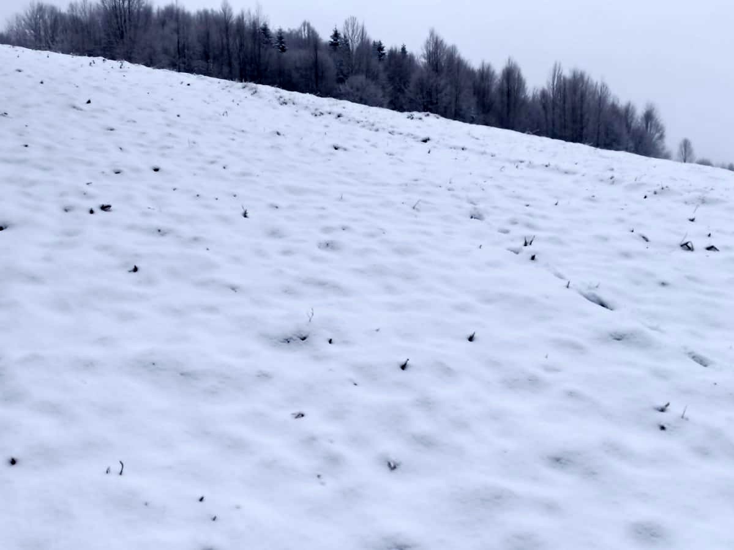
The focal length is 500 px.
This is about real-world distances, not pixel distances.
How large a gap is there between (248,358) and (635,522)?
10.3ft

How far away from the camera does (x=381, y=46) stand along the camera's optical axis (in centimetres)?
6386

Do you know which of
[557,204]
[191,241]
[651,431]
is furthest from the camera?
[557,204]

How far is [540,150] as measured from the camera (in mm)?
15837

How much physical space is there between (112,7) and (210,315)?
194 feet

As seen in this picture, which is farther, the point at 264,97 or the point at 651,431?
the point at 264,97

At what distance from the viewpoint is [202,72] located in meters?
47.0

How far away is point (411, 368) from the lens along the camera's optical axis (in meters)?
4.54

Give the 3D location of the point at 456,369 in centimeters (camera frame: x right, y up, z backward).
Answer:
(82, -87, -460)

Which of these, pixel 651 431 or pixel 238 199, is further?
pixel 238 199

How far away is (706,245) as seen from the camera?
803 centimetres

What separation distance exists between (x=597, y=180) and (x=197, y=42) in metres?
50.3

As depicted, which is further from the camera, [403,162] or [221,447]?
[403,162]

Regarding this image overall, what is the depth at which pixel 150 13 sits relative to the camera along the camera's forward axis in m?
53.9

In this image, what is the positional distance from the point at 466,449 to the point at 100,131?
8900 mm

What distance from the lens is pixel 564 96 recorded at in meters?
56.1

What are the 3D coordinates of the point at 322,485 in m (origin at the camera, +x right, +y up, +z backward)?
(-0.30, -1.42, -3.36)

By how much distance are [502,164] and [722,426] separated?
893 cm

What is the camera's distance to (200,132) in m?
10.5

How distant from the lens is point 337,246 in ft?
21.8

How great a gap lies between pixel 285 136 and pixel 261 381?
858cm

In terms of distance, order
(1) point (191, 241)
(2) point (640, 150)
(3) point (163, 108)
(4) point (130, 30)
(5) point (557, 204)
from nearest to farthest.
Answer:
(1) point (191, 241) < (5) point (557, 204) < (3) point (163, 108) < (4) point (130, 30) < (2) point (640, 150)

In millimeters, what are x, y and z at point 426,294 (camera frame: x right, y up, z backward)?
(679, -227, -5799)
